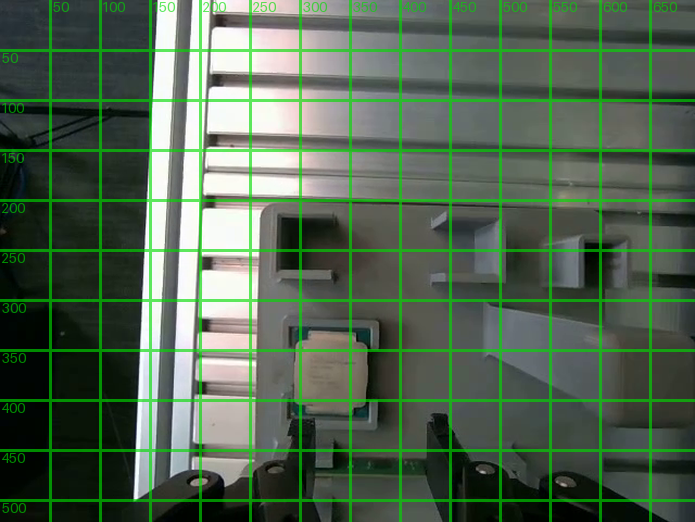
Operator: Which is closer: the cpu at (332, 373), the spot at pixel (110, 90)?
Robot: cpu at (332, 373)
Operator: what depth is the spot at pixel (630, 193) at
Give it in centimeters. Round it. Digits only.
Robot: 28
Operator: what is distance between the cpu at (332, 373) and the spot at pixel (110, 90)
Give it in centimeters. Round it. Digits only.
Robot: 123
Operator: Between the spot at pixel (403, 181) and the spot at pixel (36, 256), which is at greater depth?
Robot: spot at pixel (36, 256)
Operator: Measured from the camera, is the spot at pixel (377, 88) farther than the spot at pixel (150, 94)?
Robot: No.
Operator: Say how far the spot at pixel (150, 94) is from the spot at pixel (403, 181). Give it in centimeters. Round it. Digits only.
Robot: 112
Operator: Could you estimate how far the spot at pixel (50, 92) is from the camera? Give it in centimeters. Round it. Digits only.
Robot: 116
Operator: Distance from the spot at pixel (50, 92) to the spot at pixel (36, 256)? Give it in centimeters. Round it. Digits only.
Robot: 44
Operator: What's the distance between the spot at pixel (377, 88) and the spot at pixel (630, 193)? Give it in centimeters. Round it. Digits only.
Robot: 18
